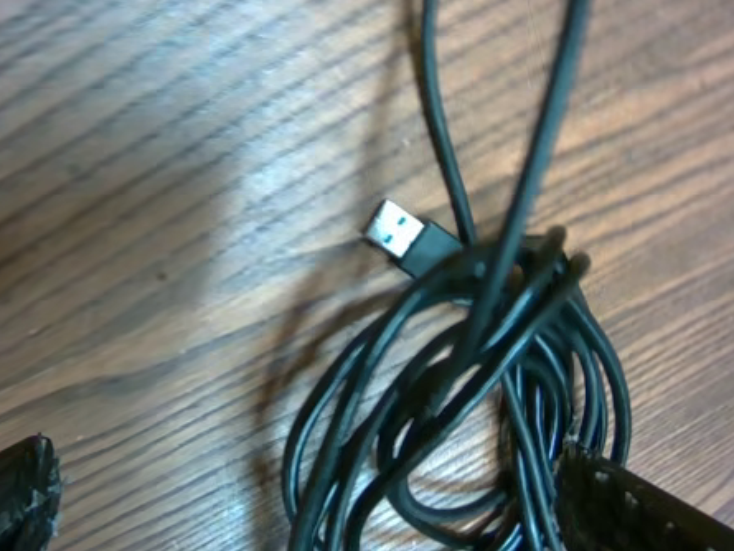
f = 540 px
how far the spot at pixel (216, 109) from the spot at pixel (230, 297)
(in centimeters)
4.9 cm

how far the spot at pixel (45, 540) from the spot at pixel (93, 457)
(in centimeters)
5.4 cm

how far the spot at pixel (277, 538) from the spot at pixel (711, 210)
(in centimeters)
18.4 cm

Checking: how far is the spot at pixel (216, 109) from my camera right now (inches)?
5.2 in

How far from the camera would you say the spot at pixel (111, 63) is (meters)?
0.121 m

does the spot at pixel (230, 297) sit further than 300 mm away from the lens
No

